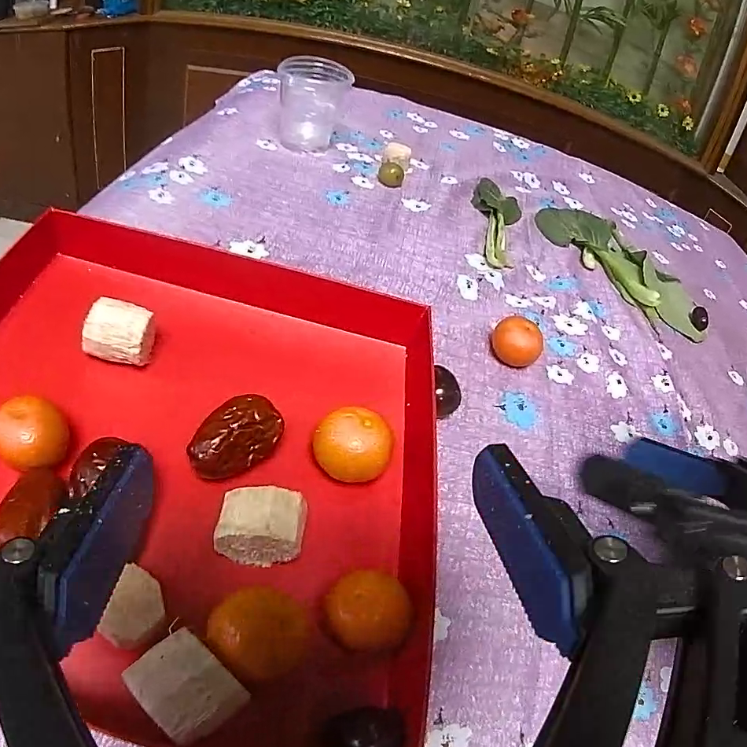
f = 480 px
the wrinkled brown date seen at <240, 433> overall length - 4.3 cm
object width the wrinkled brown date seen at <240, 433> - 2.9 cm
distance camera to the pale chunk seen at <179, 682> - 11.1 cm
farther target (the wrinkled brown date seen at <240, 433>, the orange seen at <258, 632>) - the wrinkled brown date
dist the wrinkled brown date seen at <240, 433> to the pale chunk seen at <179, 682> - 10.3 cm
